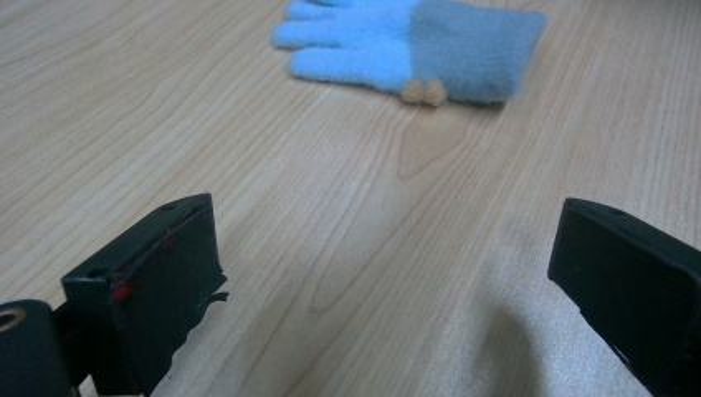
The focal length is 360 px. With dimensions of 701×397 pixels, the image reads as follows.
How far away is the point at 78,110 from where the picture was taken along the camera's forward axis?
0.559 ft

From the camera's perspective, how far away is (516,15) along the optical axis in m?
0.162

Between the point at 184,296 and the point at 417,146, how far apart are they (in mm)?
102

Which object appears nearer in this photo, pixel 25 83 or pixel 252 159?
pixel 252 159

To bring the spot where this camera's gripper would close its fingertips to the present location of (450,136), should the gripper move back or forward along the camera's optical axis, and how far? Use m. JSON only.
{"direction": "forward", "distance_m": 0.034}

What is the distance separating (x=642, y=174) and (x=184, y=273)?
0.156m

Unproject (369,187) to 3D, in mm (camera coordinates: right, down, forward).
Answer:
(7, -4, 135)

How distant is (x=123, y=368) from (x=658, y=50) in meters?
0.240

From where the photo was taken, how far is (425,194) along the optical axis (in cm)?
13.2

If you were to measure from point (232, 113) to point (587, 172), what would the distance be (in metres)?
0.149

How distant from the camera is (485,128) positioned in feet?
0.490

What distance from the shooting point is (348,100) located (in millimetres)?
163

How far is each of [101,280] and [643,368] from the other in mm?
96

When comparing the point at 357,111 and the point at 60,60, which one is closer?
the point at 357,111

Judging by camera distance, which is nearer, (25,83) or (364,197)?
(364,197)

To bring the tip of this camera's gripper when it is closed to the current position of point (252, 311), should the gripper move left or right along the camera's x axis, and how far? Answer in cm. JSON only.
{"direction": "left", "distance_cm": 4.0}

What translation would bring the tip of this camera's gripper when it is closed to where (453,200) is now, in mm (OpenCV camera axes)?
(28, -7, 16)

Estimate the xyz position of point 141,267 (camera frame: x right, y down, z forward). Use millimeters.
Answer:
(-37, 12, 63)

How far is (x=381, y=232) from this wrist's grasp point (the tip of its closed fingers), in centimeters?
1.1

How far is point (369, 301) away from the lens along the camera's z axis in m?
0.111

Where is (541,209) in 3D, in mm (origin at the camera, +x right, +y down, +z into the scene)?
(67, 4, 126)

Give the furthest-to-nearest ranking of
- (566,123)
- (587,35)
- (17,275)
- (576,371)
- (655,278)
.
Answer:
(587,35) → (566,123) → (17,275) → (576,371) → (655,278)

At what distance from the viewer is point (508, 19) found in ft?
0.527

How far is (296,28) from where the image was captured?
0.608ft

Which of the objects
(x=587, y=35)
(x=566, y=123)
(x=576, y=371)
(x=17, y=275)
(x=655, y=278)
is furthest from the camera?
(x=587, y=35)

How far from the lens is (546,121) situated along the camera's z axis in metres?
0.149
